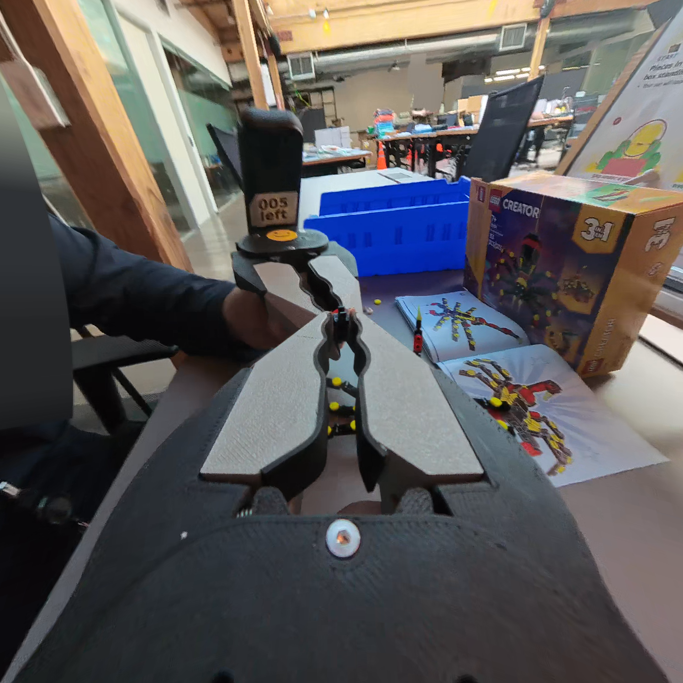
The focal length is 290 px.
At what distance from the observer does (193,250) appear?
3.600 metres

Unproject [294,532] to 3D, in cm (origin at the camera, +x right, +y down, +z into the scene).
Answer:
(-0.8, 3.4, 5.1)

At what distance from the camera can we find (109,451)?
1.177ft

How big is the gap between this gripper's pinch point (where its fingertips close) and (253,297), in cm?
14.3

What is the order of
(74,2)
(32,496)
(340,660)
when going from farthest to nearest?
(74,2)
(32,496)
(340,660)

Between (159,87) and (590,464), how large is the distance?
5950mm

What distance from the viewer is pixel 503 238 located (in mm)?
294

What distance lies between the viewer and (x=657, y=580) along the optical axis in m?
0.143

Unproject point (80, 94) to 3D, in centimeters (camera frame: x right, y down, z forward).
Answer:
(-67.3, -63.9, 74.0)

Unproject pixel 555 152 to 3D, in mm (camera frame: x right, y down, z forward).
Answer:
(3478, -3067, 4658)

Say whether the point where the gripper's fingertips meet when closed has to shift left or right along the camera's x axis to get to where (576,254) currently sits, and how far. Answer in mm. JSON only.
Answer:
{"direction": "right", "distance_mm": 178}

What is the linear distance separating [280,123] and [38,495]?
1.215 feet

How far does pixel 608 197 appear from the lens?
200 millimetres

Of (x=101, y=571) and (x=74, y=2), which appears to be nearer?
(x=101, y=571)

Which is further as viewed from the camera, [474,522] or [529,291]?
[529,291]

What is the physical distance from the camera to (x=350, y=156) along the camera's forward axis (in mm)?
2669

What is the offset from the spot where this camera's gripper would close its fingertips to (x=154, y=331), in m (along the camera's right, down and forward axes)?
(-0.225, 0.002, 0.193)

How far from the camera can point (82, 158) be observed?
81.4cm

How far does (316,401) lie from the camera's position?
0.083 metres

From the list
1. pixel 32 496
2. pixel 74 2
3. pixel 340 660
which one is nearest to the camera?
pixel 340 660

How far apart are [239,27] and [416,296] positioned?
566.4 cm

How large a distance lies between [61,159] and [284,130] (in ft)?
3.406

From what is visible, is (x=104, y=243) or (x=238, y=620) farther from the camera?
(x=104, y=243)

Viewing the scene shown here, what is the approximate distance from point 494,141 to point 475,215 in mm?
1401

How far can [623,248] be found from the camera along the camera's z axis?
0.183 meters

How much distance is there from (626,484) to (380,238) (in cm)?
36.9

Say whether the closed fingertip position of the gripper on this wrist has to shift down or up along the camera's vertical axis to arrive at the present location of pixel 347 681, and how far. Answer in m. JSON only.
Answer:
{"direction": "down", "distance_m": 0.057}
